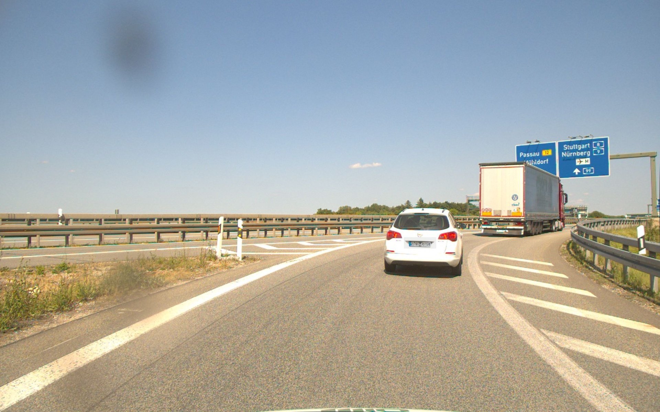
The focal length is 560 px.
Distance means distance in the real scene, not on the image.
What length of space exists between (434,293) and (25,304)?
650 centimetres

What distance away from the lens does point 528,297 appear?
991cm

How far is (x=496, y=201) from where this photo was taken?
31.2 meters

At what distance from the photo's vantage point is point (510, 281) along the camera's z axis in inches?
465

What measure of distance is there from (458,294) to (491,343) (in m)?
3.51

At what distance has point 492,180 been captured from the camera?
31365 mm

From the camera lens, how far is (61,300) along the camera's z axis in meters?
7.58

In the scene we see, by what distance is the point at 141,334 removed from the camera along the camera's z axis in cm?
628

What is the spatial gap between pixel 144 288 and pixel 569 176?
60013 millimetres

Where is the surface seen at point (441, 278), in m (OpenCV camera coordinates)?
(2.26, 1.54, 11.77)

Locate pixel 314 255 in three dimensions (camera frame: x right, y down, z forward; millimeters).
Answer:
(-619, 1513, 16502)

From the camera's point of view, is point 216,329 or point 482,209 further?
point 482,209

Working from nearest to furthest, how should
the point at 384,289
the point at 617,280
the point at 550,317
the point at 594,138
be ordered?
1. the point at 550,317
2. the point at 384,289
3. the point at 617,280
4. the point at 594,138

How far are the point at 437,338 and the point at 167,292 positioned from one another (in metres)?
4.85

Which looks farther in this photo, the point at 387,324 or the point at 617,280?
the point at 617,280

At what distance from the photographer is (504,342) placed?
648 cm

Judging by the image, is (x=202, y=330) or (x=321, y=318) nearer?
(x=202, y=330)

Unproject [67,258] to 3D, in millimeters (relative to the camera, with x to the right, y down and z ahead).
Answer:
(-6806, 1347, 14117)

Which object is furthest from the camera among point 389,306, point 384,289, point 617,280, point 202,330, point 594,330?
point 617,280

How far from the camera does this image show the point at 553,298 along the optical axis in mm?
9841

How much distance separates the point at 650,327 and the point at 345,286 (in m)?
5.03

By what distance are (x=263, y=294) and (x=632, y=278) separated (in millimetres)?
8390

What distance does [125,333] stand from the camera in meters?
6.22
